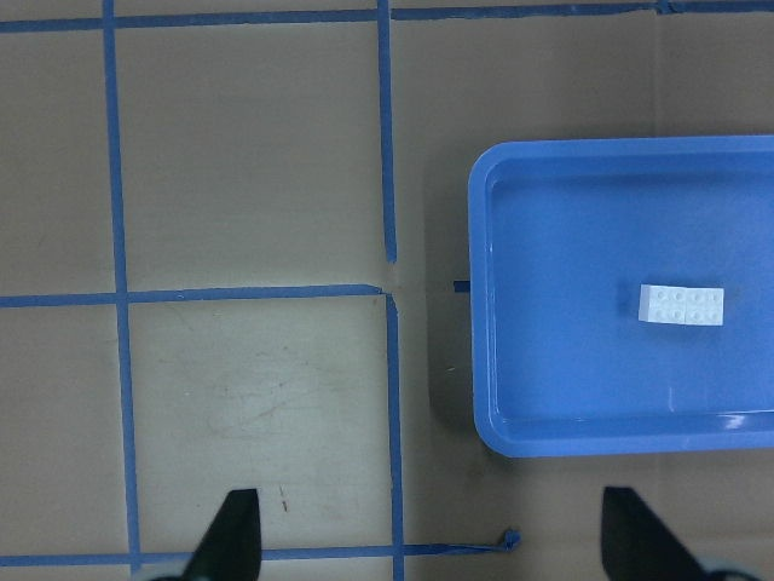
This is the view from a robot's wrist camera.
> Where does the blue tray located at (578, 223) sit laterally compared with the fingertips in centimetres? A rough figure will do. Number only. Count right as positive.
15
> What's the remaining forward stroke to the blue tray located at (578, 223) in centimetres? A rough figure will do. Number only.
35
